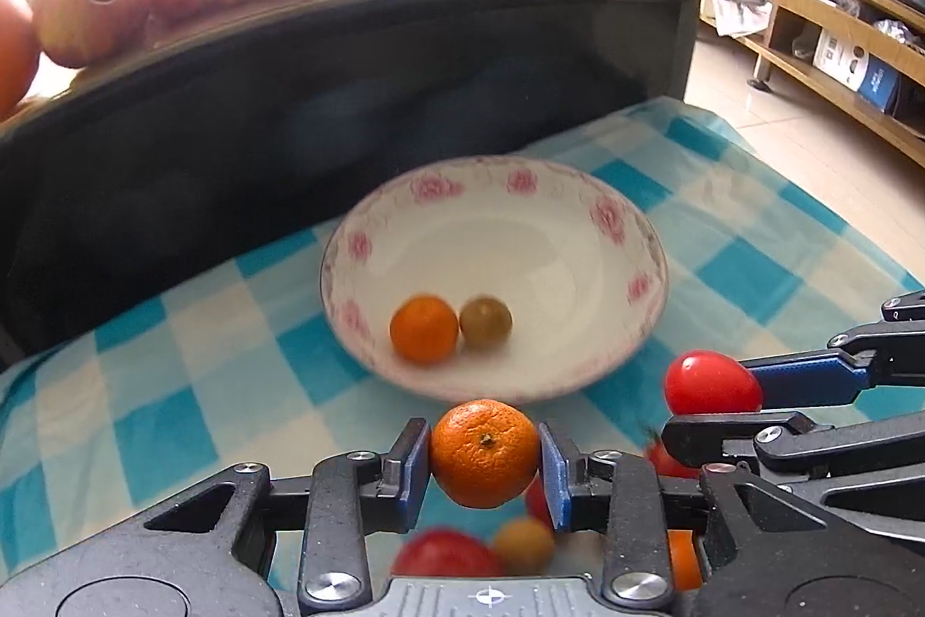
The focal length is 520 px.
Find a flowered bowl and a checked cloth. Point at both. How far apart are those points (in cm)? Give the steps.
Flowered bowl: pixel (623, 233), depth ≈ 29.3 cm
Checked cloth: pixel (144, 372), depth ≈ 25.6 cm
Gap in the image plane ≈ 29.3 cm
Depth gap = 29.3 − 25.6 = 3.7 cm
Straight-line distance = √(gap in the image plane² + depth gap²) = √(29.3² + 3.7²) = 29.5 cm
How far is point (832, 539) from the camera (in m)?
0.062
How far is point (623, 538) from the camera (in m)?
0.073
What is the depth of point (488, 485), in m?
0.133
